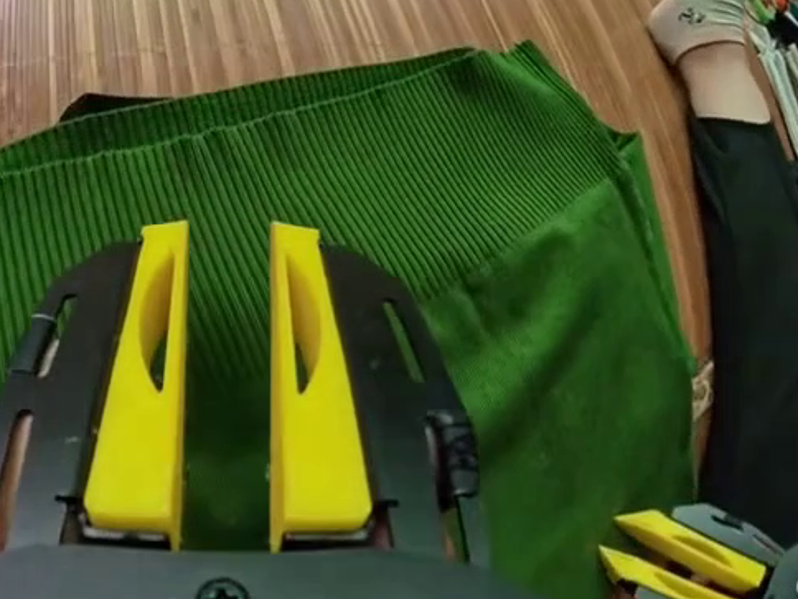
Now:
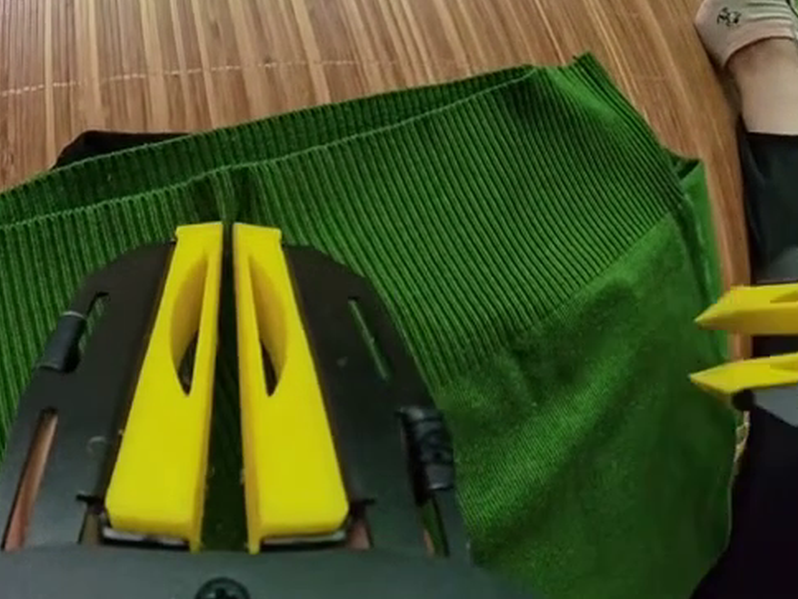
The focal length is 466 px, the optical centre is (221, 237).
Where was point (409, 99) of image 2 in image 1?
[364, 74]
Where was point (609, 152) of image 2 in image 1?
[547, 123]
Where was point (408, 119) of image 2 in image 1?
[363, 91]
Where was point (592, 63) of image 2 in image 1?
[532, 49]
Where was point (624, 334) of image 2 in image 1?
[568, 278]
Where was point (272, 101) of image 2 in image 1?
[246, 75]
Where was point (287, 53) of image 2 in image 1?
[258, 37]
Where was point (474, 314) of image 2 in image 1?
[425, 251]
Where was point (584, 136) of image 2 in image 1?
[523, 108]
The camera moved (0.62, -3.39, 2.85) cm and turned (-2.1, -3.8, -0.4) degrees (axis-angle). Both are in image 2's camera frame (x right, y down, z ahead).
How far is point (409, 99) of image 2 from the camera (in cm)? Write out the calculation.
Match in image 1: (364, 74)
Lens distortion: too large to triangulate
Depth by eye ≈ 21.4 cm
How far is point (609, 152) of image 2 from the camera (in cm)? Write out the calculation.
Match in image 1: (547, 123)
Lens distortion: too large to triangulate
Depth by eye ≈ 21.6 cm
